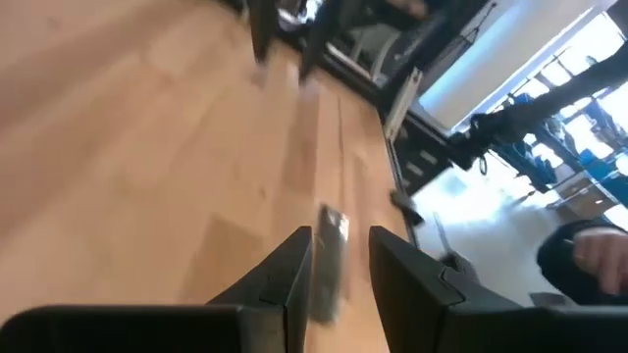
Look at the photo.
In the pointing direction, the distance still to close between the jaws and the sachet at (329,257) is 0.152 m.
